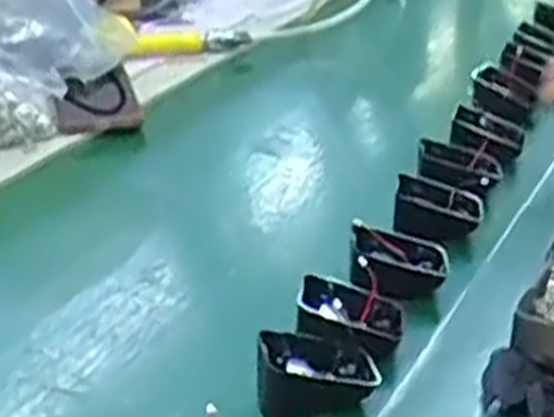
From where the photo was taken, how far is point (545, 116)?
95.3 centimetres

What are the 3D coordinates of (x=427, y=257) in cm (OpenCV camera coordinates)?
(10.6, 3.4, 68.9)

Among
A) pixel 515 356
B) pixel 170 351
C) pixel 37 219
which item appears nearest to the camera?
pixel 515 356

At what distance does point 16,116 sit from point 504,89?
463 mm

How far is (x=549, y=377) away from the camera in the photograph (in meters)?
0.548

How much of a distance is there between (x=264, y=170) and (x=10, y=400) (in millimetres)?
366

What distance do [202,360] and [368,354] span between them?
3.99 inches

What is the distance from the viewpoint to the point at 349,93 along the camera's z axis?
124.7 centimetres

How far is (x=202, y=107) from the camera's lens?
116.3 cm

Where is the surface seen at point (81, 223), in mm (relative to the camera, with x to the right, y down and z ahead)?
(-164, 13, 864)

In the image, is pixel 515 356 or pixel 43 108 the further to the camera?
pixel 43 108

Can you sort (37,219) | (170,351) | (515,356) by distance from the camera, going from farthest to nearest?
(37,219)
(170,351)
(515,356)

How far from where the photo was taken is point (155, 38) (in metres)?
1.187

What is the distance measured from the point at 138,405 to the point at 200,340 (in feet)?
0.203

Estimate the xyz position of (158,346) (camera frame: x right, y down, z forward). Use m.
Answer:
(-0.075, 0.087, 0.637)

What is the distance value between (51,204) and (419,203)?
0.323m

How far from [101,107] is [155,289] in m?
0.500

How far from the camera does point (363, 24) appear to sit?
1.307 m

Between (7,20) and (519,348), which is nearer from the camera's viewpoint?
(519,348)

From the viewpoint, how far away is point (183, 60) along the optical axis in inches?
46.17

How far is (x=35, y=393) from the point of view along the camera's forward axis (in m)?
0.599

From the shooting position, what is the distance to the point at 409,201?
2.417 ft
